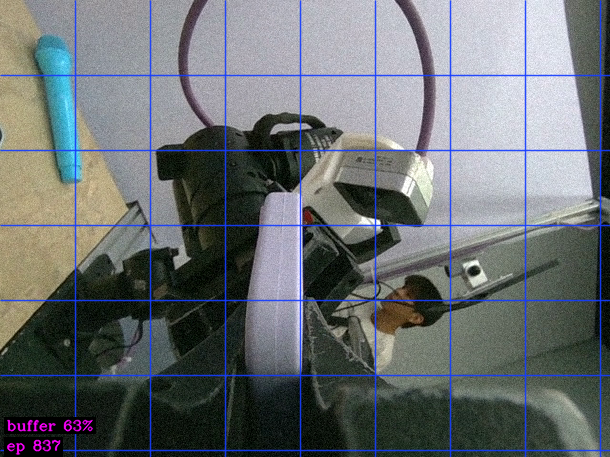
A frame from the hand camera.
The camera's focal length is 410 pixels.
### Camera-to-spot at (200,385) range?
approximately 6.9 centimetres

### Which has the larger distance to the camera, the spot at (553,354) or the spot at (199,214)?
the spot at (553,354)

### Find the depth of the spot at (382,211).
approximately 22.4 centimetres

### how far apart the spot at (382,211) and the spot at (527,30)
approximately 74.6 centimetres

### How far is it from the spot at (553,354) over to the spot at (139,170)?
approximately 339.2 centimetres

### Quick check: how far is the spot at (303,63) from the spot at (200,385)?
approximately 74.2 centimetres

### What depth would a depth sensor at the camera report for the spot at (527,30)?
approximately 76.0 centimetres

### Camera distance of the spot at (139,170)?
approximately 78.0 centimetres

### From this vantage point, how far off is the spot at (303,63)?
approximately 73.7 centimetres

